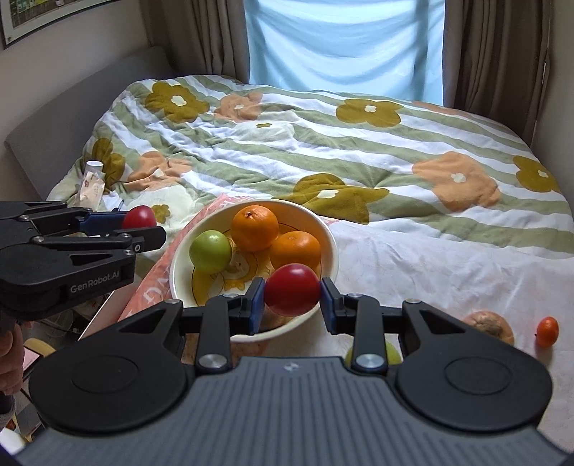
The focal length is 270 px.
Input: Please report the distance between the lens and the brownish fruit seen at (490, 324). Answer in a sentence.
Output: Judging by eye, the brownish fruit seen at (490, 324) is 182 millimeters from the camera.
Input: Could you estimate how far the white cloth seen at (448, 272) is from the camera? Answer in a sentence.
Output: From the lens, the white cloth seen at (448, 272) is about 289 millimeters away.
Input: please estimate depth for the pink printed sheet seen at (151, 290)
Answer in a sentence.
Output: The camera is separated from the pink printed sheet seen at (151, 290) by 312 millimeters.
Input: camera to the green fruit seen at (211, 252) distance pls
Answer in a sentence.
Output: In this image, the depth of the green fruit seen at (211, 252) is roughly 300 millimeters.
